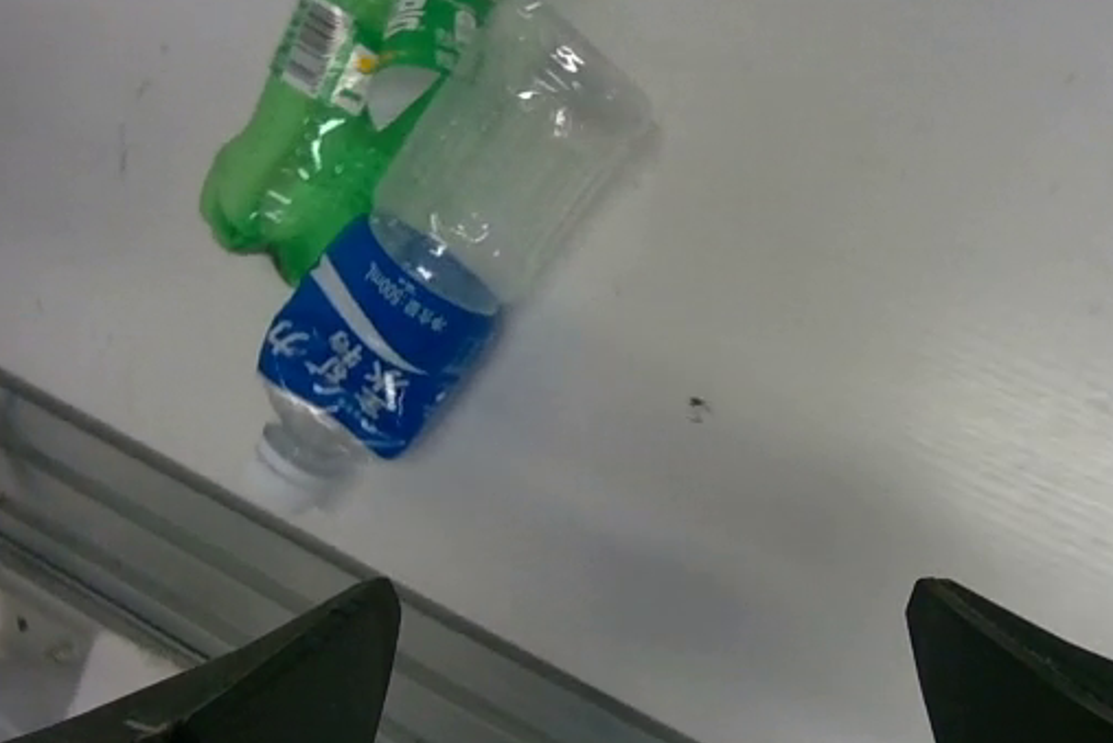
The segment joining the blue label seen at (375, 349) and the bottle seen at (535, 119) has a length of 9.6 cm.
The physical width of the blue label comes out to 6.2 cm.
